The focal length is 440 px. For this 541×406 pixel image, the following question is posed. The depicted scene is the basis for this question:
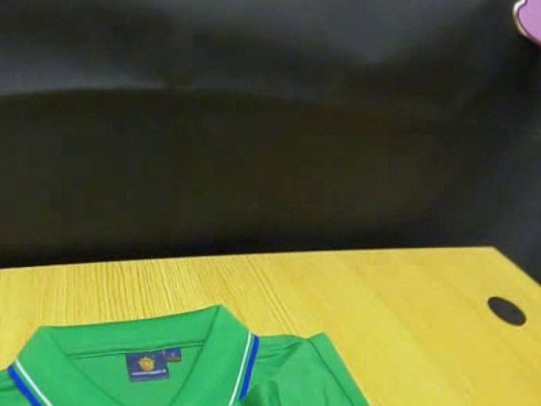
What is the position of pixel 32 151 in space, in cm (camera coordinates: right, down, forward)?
(-18.8, -5.6, 31.8)

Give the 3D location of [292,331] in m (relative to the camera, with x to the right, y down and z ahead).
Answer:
(0.020, 0.112, 0.329)

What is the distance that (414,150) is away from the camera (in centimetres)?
47.3

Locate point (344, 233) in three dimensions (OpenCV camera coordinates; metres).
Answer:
(0.083, 0.035, 0.485)

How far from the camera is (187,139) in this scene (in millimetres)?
368

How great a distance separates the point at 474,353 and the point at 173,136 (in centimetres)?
33.1

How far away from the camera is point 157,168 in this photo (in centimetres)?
36.9

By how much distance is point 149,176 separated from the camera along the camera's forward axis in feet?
1.214

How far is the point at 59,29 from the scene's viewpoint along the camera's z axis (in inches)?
11.48

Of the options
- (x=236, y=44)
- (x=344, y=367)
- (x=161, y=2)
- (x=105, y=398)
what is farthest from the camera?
(x=236, y=44)

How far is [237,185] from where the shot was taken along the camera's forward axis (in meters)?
0.408

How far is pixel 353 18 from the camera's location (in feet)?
1.234

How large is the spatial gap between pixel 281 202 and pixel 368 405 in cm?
23.9

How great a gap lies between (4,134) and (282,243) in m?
0.293

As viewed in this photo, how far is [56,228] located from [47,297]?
75 millimetres

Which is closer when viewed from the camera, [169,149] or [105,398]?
[105,398]

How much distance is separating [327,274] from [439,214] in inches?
8.22

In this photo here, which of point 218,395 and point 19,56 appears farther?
point 19,56

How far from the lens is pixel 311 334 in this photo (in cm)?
32.7

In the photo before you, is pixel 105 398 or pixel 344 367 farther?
pixel 344 367

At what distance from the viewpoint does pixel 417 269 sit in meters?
0.472

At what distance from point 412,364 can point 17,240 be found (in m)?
0.357

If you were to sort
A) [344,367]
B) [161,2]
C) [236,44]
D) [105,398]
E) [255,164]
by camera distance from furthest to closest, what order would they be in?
[255,164] > [236,44] > [161,2] > [344,367] > [105,398]
